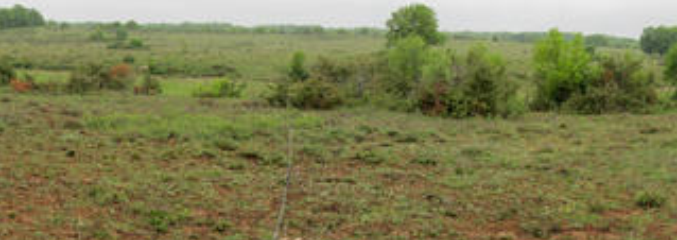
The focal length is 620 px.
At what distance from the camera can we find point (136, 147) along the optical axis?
12294mm

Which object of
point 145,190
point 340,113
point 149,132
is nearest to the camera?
point 145,190

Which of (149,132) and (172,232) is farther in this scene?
(149,132)

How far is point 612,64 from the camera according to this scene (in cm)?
2588

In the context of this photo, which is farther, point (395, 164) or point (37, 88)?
point (37, 88)

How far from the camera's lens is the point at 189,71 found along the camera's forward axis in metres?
46.6

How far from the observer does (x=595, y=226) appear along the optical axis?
740 cm

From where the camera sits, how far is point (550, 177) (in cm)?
1033

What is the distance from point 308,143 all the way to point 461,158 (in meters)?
3.42

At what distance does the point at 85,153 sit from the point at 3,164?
1.54 m

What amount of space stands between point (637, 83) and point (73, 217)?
23.9 m

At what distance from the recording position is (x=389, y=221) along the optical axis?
757 cm

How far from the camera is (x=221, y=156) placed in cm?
1187

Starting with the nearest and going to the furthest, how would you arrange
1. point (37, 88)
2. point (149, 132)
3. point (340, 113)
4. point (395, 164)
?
1. point (395, 164)
2. point (149, 132)
3. point (340, 113)
4. point (37, 88)

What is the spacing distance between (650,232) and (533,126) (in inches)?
457

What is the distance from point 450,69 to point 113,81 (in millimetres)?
15705

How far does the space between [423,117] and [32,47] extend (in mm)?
58615

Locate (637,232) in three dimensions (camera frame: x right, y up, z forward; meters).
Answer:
(3.44, -1.29, 7.07)

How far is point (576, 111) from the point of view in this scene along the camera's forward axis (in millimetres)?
24621

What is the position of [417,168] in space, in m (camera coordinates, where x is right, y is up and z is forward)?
(1.42, -0.88, 11.16)

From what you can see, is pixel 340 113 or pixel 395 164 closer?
pixel 395 164

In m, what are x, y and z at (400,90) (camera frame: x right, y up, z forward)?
(2.50, 1.20, 25.10)

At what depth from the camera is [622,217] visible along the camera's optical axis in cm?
777
